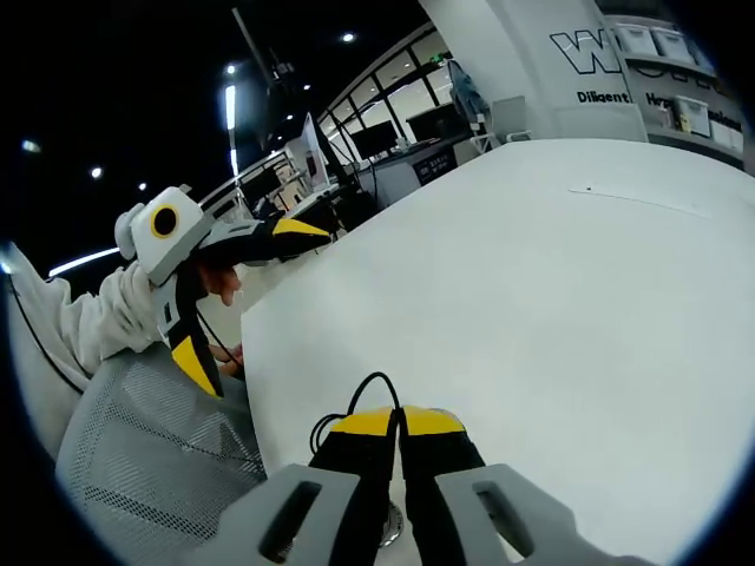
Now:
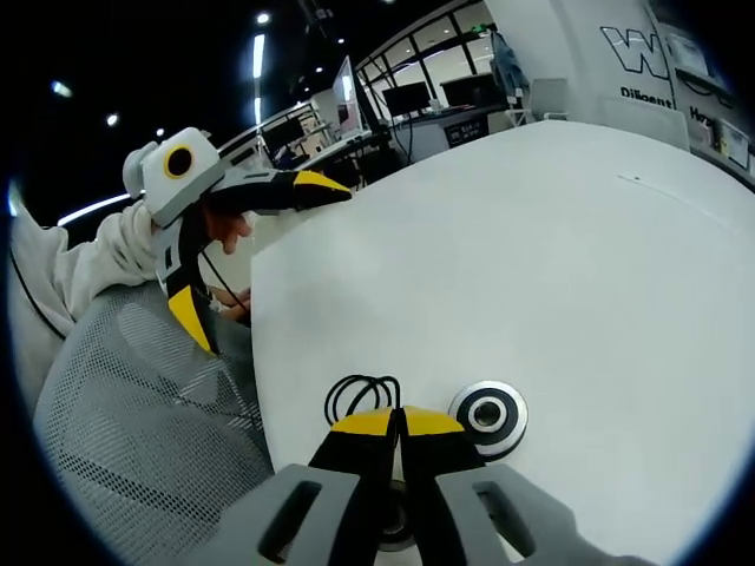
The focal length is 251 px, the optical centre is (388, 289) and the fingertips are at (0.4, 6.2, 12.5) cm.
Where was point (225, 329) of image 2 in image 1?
[225, 382]
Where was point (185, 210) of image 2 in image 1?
[178, 267]
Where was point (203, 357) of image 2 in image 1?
[205, 412]
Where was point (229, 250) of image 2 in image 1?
[227, 302]
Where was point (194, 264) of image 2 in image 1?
[192, 316]
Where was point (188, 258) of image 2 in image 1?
[186, 311]
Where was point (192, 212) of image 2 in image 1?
[185, 269]
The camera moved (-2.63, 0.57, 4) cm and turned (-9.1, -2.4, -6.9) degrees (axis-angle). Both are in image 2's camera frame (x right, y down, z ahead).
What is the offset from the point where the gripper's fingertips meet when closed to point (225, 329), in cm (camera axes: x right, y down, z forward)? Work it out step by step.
Match in image 1: (225, 382)
Lens distortion: too large to triangulate
Depth by eye ~ 25.3 cm
Right of the camera ~ -19.7 cm
Down from the camera ~ 4.8 cm
Offset = (right, down, depth) - fingertips = (-19.7, 4.8, 25.3) - (0.4, 6.2, 12.5) = (-20.1, -1.4, 12.8) cm
Would the fingertips close on that exact spot? no
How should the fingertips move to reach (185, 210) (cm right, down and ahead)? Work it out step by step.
Match in image 1: (178, 267)
Lens distortion: too large to triangulate
Depth by eye ~ 15.3 cm
Right of the camera ~ -17.4 cm
Down from the camera ~ -6.8 cm
Offset = (right, down, depth) - fingertips = (-17.4, -6.8, 15.3) - (0.4, 6.2, 12.5) = (-17.8, -13.0, 2.8) cm
Would the fingertips close on that exact spot? no
